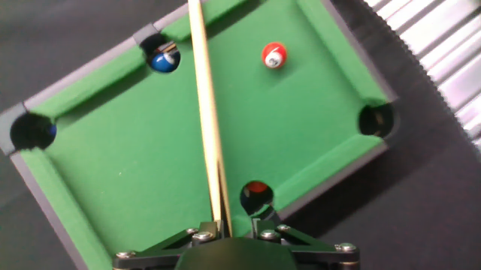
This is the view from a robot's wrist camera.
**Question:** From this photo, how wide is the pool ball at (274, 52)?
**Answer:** About 24 millimeters.

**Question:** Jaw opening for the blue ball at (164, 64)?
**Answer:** About 25 millimeters.

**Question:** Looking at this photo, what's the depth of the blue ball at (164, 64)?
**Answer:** About 339 millimeters.

